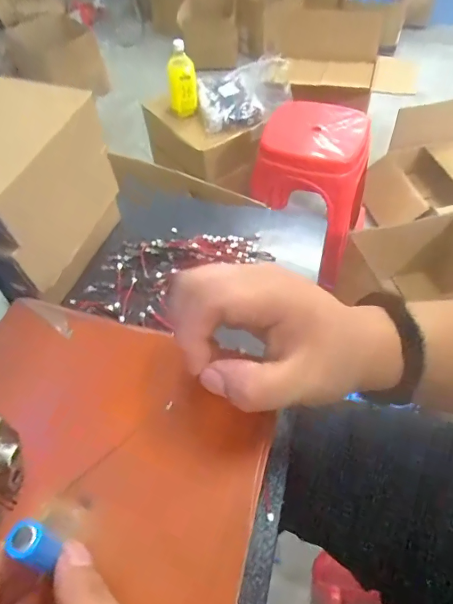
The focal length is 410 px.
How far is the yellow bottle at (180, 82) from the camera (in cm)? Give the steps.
Opposite edges: (178, 38), (185, 117)
Real span ~ 23.3 cm
Span in pixels = sqrt((185 - 178)**2 + (117 - 38)**2) = 79 px
Depth = focal length * real span / span in pixels = 410 * 23.3 / 79 = 120.9 cm
